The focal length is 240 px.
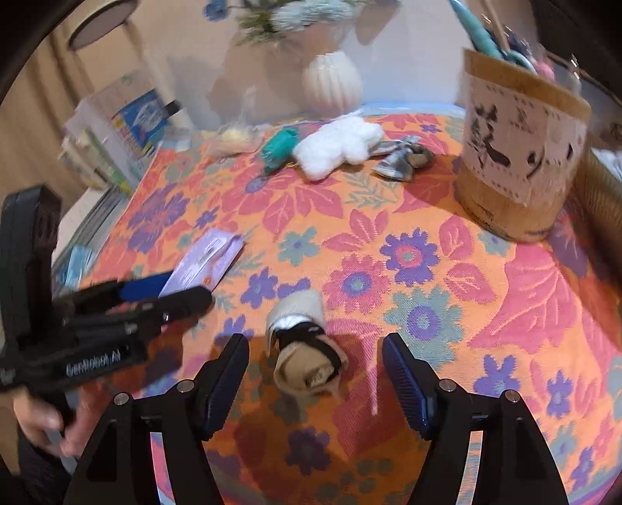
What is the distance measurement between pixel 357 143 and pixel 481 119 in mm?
124

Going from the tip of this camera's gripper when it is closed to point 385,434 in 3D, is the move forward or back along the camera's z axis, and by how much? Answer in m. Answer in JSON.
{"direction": "back", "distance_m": 0.036}

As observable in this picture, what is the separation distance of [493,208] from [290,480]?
204 millimetres

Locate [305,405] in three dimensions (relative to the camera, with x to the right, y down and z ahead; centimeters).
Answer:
(-0.4, 6.8, 11.2)

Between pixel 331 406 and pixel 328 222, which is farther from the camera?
pixel 328 222

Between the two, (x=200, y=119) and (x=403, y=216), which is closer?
(x=403, y=216)

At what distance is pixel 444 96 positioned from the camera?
302 millimetres

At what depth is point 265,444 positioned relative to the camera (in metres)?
0.103

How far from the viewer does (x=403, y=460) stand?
0.270ft

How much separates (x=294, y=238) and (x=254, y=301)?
5.8cm

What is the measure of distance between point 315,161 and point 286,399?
195mm

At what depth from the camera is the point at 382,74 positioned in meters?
0.304

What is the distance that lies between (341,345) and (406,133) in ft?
0.853

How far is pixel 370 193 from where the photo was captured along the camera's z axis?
191 millimetres

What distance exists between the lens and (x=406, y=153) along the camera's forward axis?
190 millimetres

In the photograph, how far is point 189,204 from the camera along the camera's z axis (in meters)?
0.274

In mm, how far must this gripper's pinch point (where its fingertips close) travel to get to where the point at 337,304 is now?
26

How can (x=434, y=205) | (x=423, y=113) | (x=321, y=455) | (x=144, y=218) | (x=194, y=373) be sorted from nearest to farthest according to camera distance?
(x=321, y=455) < (x=194, y=373) < (x=434, y=205) < (x=423, y=113) < (x=144, y=218)

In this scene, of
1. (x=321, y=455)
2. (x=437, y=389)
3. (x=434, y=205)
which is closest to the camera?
(x=437, y=389)

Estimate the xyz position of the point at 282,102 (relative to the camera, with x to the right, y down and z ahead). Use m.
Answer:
(-0.065, -0.355, 0.400)

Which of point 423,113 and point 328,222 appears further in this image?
point 423,113

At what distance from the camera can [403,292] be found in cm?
13.4

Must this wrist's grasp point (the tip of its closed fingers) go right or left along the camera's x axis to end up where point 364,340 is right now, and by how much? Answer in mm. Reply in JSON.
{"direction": "right", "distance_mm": 26}

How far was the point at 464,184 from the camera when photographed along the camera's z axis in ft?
0.474

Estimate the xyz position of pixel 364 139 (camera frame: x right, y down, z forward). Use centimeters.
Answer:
(4.7, -12.7, 19.8)

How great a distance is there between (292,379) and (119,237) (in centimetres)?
40.1

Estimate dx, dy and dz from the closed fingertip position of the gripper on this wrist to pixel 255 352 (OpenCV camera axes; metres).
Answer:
(-0.036, 0.010, 0.008)
